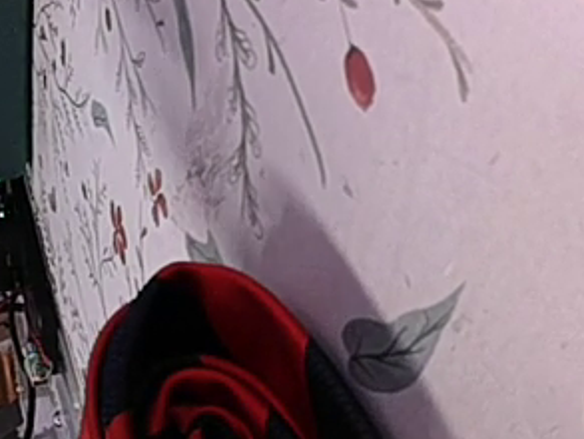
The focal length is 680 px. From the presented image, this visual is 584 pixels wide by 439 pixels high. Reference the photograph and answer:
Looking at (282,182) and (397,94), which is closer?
(397,94)

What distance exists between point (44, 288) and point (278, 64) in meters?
0.312

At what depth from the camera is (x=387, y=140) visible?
3.12 inches

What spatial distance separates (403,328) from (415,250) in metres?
0.010

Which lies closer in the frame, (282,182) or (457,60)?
(457,60)

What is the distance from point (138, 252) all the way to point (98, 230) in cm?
5.4

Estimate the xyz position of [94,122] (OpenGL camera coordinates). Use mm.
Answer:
(-65, 33, -219)

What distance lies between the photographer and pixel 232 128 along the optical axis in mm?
119

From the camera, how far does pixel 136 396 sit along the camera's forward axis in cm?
8.9

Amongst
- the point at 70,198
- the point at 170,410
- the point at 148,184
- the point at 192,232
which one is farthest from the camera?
the point at 70,198

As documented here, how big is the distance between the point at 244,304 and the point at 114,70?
0.112m

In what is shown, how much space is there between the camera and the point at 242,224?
0.119 m

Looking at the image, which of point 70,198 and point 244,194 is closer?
point 244,194

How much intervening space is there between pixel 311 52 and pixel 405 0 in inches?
0.84

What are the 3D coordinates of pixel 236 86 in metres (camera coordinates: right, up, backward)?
(-0.009, 0.023, -0.115)

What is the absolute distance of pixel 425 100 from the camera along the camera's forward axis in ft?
0.236

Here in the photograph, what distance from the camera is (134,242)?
188 millimetres

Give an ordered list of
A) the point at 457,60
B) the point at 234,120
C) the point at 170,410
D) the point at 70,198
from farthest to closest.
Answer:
1. the point at 70,198
2. the point at 234,120
3. the point at 170,410
4. the point at 457,60

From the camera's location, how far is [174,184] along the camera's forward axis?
15.0cm

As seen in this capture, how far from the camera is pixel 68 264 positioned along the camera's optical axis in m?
0.296

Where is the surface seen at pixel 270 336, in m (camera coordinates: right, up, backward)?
(-0.003, -0.017, -0.097)

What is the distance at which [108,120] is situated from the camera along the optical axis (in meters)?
0.201

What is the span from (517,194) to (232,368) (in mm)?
50
